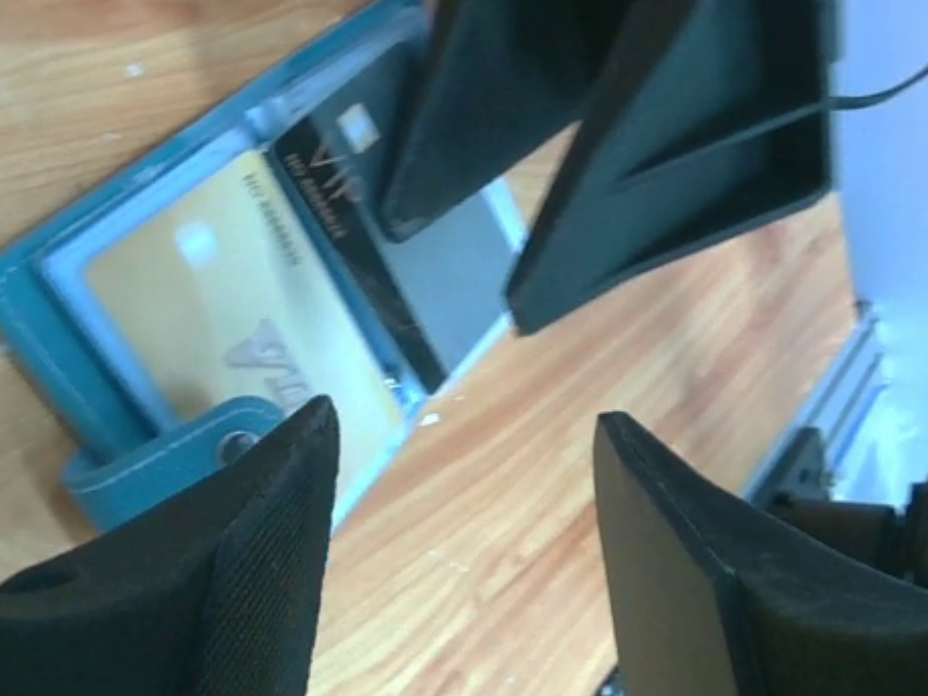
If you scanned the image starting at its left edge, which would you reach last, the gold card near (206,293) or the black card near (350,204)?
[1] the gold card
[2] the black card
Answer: 2
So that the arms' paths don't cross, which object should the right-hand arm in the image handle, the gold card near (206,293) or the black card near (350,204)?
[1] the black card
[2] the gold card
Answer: 1
